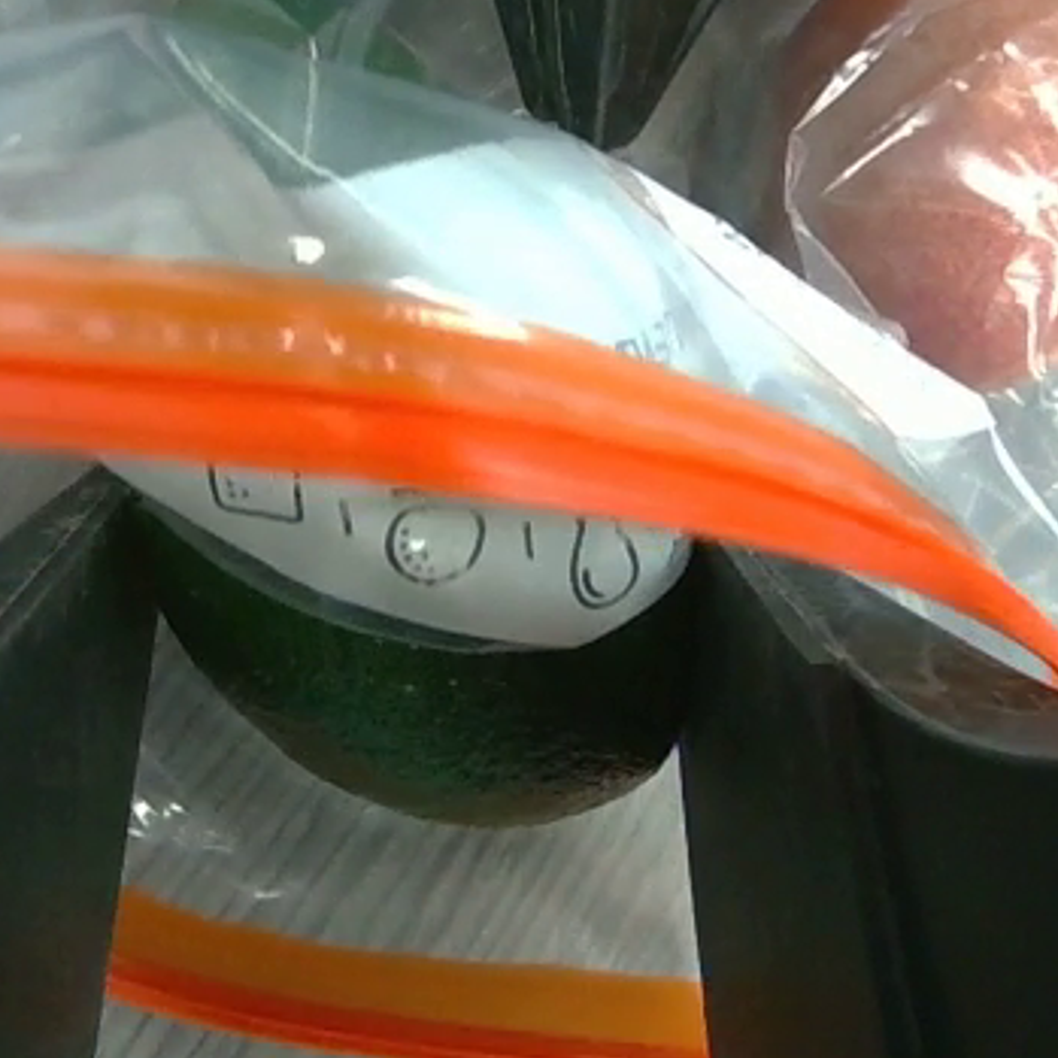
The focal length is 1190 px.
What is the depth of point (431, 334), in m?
0.082
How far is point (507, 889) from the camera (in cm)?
16.4
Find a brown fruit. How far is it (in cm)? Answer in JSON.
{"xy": [989, 92], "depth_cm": 15.0}
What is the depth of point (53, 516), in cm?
12.3
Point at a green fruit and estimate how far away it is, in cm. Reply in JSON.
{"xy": [471, 738], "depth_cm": 11.0}
